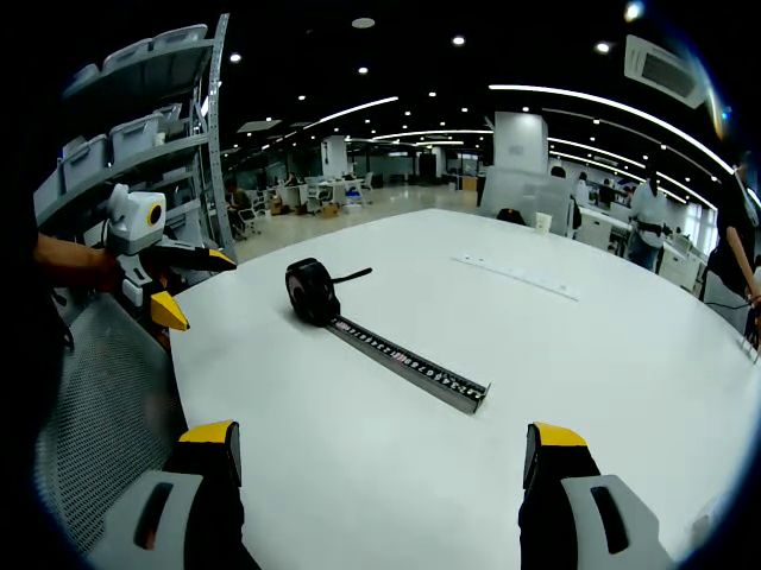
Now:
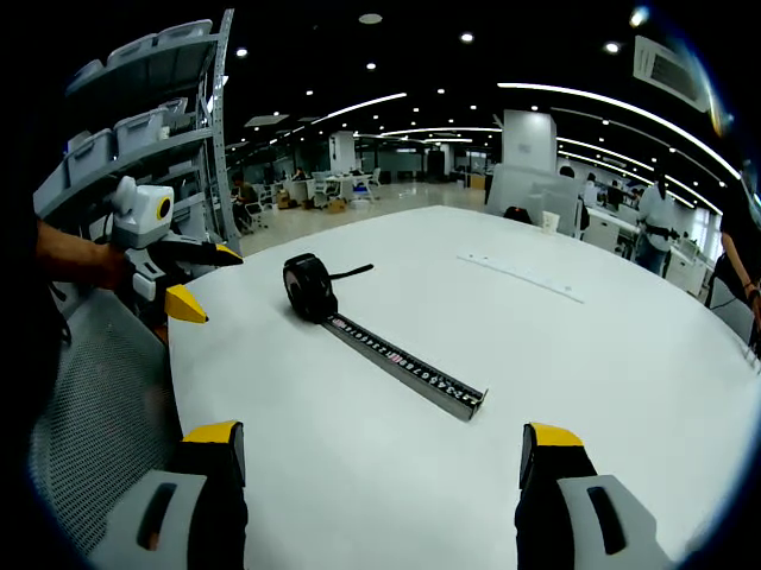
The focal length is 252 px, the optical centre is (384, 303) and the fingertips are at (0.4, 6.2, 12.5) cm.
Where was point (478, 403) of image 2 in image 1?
[481, 397]
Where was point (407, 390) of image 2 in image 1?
[411, 387]
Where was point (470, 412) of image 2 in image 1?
[474, 406]
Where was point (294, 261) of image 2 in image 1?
[297, 266]
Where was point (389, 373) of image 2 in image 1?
[394, 372]
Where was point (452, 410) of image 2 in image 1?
[456, 404]
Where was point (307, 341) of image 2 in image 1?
[309, 343]
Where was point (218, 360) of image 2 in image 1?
[217, 364]
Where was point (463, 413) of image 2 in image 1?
[467, 407]
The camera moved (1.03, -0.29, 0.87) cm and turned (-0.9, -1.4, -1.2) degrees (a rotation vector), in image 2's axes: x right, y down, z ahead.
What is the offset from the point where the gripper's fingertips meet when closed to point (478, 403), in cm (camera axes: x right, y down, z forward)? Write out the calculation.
In image 1: (481, 397)
Lens distortion: too large to triangulate
Estimated depth ≈ 20.3 cm
Right of the camera ≈ 8.4 cm
Down from the camera ≈ 9.1 cm
Offset = (right, down, depth) - fingertips = (8.4, 9.1, 20.3) - (0.4, 6.2, 12.5) = (8.0, 2.9, 7.8) cm
Between the fingers? no
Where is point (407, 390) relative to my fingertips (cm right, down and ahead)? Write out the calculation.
In image 1: (411, 387)
Lens distortion: small
With the camera's turn undone = (411, 387) rotated by (0.9, 1.4, 1.2) degrees = (415, 383)
Disparity in x = 415 - 407 = 8 px, too small to triangulate
Estimated depth ≈ 23.9 cm
Right of the camera ≈ 2.3 cm
Down from the camera ≈ 8.6 cm
Offset = (right, down, depth) - fingertips = (2.3, 8.6, 23.9) - (0.4, 6.2, 12.5) = (1.9, 2.4, 11.4) cm
Between the fingers? no
